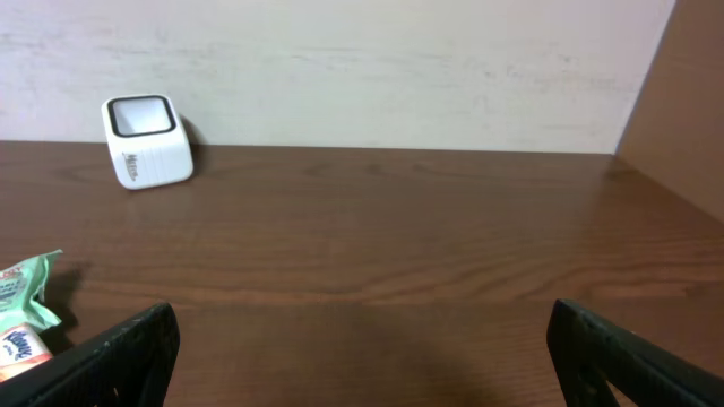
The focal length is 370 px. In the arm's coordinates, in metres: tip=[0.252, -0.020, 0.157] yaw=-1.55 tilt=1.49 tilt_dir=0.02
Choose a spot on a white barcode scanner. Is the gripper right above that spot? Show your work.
White barcode scanner: at (149, 147)
Spot straight below the gripper: below the picture
Error right in the picture ≈ -0.252 m
Error up in the picture ≈ 0.346 m
Picture right, in the arm's axes = (cos(yaw), sin(yaw)) = (cos(-1.55), sin(-1.55)) = (0.021, -1.000)
Picture up, in the arm's axes = (-sin(yaw), cos(yaw)) = (1.000, 0.021)
Move = error right × picture right + error up × picture up = -0.252 × (0.021, -1.000) + 0.346 × (1.000, 0.021) = (0.341, 0.259) m
Goal = tip + move = (0.252, -0.020) + (0.341, 0.259) = (0.593, 0.239) m
Length of the move = √(0.341² + 0.259²) = 0.428 m
Lined up (within 0.02 m)? 0.428 ≥ 0.02, so no
